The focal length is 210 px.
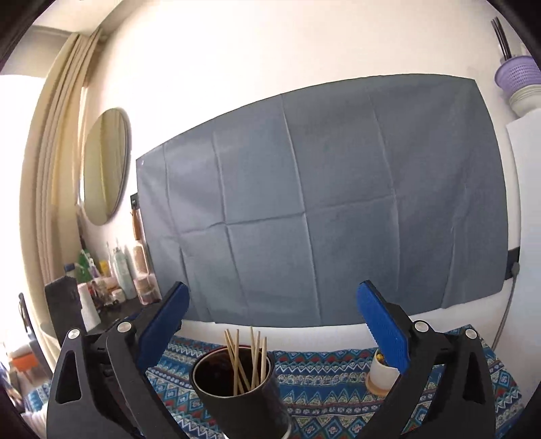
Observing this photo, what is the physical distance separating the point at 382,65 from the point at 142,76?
35.83 inches

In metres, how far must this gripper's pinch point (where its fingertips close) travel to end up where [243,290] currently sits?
0.449

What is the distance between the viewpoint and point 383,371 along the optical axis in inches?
8.98

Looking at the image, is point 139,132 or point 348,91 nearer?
point 348,91

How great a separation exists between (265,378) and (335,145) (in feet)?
1.465

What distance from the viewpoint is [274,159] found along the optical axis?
475 mm

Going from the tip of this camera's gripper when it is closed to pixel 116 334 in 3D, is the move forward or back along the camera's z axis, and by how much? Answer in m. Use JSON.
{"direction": "back", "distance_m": 0.075}

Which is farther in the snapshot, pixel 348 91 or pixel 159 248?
pixel 159 248

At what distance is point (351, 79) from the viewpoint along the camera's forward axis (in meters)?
0.383

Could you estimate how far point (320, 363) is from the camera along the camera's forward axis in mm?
360

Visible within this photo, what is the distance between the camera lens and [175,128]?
22.26 inches

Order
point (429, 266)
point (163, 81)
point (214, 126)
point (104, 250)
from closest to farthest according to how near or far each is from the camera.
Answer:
point (429, 266)
point (214, 126)
point (163, 81)
point (104, 250)

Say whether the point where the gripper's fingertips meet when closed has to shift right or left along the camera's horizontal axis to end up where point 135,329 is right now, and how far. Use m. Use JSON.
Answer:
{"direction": "left", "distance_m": 0.053}

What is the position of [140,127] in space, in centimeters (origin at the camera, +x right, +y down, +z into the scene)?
(-49.7, -37.5, 62.5)

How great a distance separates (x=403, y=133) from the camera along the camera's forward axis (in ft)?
1.198

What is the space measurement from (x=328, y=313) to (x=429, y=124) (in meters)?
0.532

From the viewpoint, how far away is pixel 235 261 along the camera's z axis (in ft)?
1.774

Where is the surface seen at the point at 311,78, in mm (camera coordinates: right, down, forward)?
(104, -361, 413)

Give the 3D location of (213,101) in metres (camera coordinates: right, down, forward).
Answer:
(-0.162, -0.356, 0.509)

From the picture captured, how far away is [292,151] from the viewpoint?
45.8 centimetres

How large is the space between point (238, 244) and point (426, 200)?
47.4 cm

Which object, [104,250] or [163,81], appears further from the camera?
[104,250]

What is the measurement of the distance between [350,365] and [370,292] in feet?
1.187

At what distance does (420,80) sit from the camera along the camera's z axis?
318 mm

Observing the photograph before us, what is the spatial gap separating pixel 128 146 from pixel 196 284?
0.614m

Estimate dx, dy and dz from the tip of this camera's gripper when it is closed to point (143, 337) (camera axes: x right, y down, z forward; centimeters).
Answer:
(-4.8, 0.6, -7.1)

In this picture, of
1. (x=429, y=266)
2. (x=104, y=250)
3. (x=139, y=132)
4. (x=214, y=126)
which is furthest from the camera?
(x=104, y=250)
